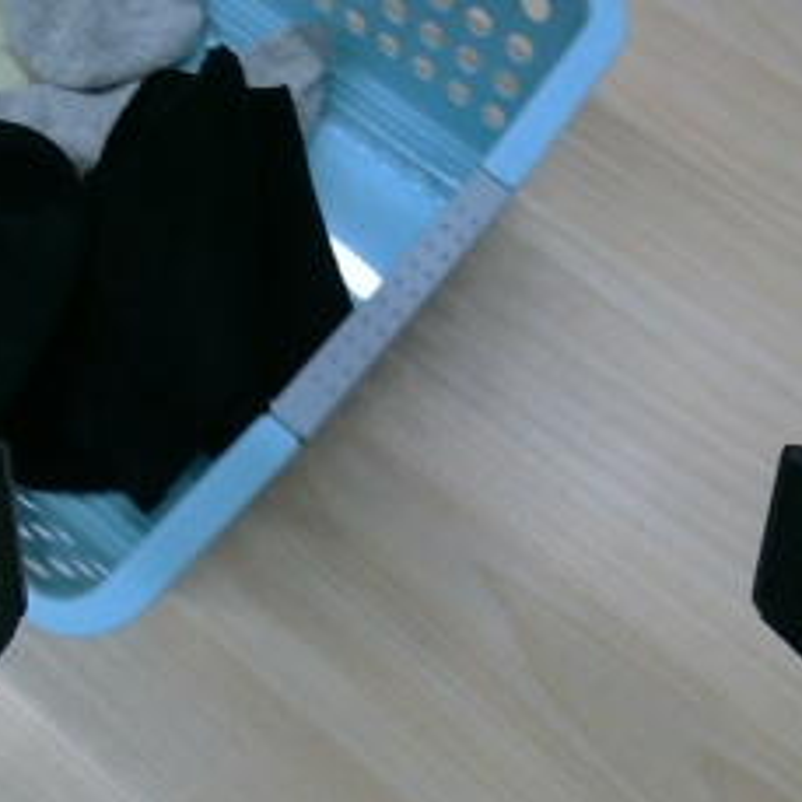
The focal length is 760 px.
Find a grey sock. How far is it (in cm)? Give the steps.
Location: (92, 43)
Edge pixels: (12, 45), (194, 45)
Size in pixels = 194 - 12 = 182 px
Physical size ≈ 6.4 cm
Distance = focal length × physical size / size in pixels = 760 × 6.4 / 182 = 26.7 cm
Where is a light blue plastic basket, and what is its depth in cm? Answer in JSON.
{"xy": [464, 78], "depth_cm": 24.9}
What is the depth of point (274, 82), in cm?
26.1
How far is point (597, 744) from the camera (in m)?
0.228
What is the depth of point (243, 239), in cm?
22.0
